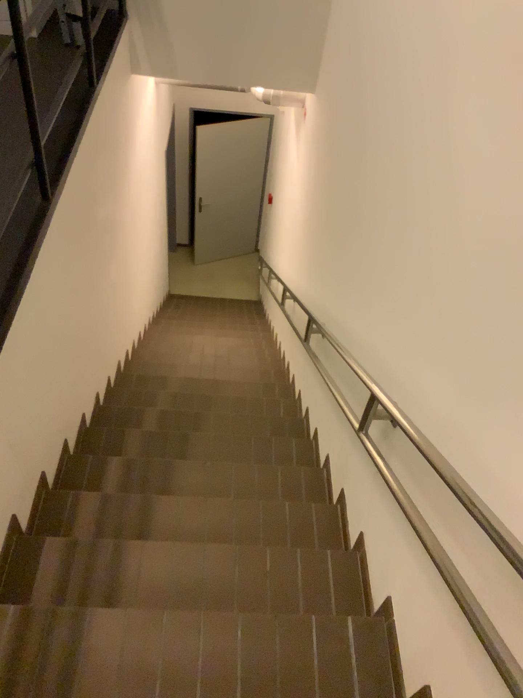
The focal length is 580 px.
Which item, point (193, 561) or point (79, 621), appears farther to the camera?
point (193, 561)

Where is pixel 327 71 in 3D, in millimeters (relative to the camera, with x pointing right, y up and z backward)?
(390, 1586, -3420)

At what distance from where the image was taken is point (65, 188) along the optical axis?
228cm

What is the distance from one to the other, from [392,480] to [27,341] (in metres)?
1.24

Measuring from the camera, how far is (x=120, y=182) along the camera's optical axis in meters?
3.46

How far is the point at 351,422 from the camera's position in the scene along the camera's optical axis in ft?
7.24

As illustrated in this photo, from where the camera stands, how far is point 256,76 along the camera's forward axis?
12.3 ft

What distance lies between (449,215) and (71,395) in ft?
5.87

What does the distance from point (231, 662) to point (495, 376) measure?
3.42 ft

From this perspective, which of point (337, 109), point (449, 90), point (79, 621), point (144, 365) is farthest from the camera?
point (144, 365)

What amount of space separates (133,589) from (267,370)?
8.25 ft

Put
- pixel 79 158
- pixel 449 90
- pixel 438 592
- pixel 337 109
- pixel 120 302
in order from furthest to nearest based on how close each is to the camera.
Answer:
pixel 120 302 > pixel 337 109 > pixel 79 158 > pixel 449 90 > pixel 438 592

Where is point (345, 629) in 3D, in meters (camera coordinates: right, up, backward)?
(0.24, -0.82, -1.66)

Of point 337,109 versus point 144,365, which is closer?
point 337,109

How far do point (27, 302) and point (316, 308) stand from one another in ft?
5.57

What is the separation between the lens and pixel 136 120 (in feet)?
13.5

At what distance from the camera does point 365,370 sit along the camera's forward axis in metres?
2.15

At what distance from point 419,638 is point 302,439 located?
5.33 ft

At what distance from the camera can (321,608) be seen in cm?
183

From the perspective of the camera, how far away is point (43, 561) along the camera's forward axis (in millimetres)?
1894

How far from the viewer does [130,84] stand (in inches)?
149

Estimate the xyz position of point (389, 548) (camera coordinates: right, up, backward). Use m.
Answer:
(0.38, -0.61, -1.72)

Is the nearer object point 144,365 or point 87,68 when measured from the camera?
point 87,68
